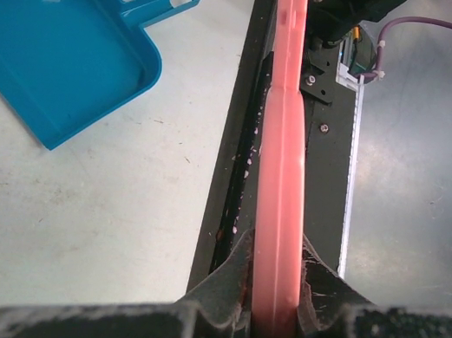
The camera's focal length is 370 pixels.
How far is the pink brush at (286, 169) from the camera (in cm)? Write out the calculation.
Physical size ≈ 1.0 cm
Edges: (259, 168), (304, 170)
Size in pixels = √((304 − 259)² + (170 − 168)²) = 45 px
Distance from the camera = focal length × physical size ÷ size in pixels = 370 × 1.0 ÷ 45 = 8.2 cm
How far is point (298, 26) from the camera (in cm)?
10.3
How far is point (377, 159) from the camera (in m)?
0.449
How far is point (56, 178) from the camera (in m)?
0.265
